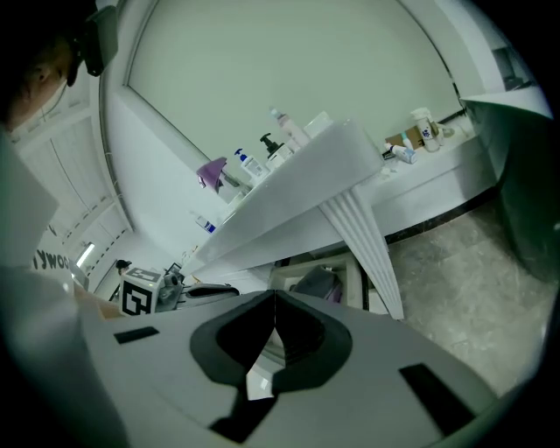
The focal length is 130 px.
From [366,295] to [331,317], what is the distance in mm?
215

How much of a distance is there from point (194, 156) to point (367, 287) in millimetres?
1144

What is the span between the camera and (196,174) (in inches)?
30.09

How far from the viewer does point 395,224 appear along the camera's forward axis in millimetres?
565

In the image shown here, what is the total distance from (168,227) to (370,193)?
218.2cm

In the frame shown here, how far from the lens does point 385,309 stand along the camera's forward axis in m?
0.334

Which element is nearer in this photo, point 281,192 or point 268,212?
point 281,192

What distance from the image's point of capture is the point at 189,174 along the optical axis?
0.775 m

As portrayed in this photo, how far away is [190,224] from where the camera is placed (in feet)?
4.093

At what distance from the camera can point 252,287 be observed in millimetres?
455

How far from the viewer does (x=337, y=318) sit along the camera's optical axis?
6.4 cm

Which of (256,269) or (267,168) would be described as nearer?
(256,269)

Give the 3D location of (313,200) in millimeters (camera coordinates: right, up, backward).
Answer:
(31, 22, -111)

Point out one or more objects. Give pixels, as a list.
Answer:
- counter [455,166]

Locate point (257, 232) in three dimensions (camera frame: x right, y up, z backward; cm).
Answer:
(-2.5, -0.8, -16.4)

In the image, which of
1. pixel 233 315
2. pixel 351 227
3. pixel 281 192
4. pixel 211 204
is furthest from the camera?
pixel 211 204

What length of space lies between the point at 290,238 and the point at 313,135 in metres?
0.399

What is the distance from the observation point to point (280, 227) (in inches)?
7.52
